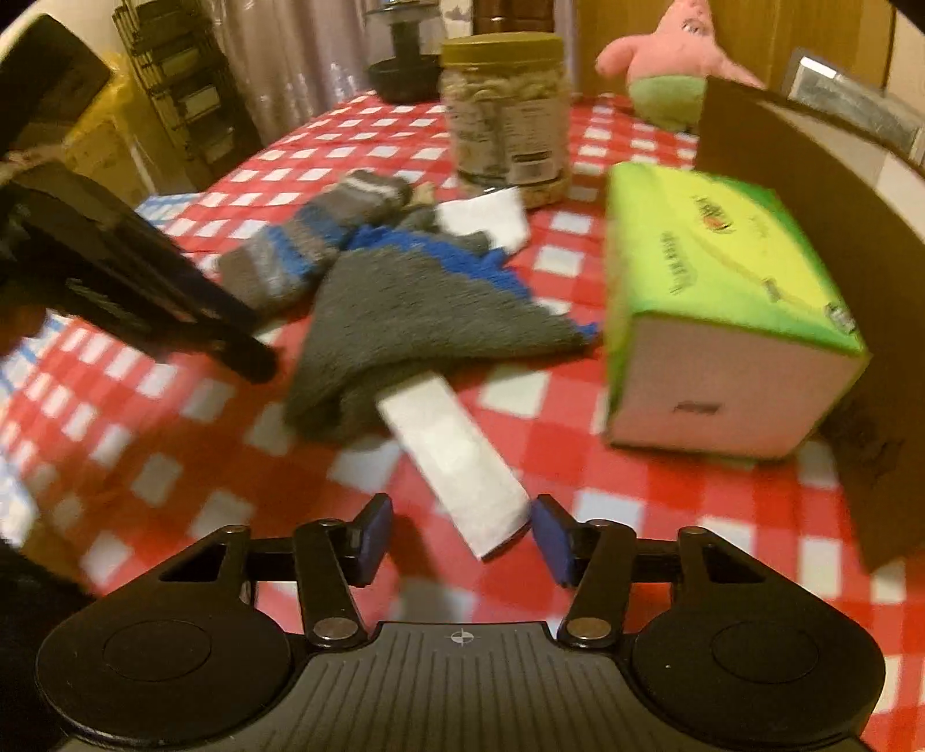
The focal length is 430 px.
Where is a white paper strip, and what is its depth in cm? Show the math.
Position in the image: (454, 465)
Edge pixels: (425, 482), (488, 440)
Span in pixels = √((488 - 425)² + (482 - 440)²) = 76 px
Real span ≈ 3.0 cm
Depth = focal length · real span / span in pixels = 430 · 3.0 / 76 = 17.0 cm
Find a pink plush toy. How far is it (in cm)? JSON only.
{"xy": [670, 63], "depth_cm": 34.7}
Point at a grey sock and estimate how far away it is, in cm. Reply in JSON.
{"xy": [404, 312], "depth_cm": 19.8}
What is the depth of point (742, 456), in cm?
17.1
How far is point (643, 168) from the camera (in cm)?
18.4
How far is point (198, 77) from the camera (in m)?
1.394
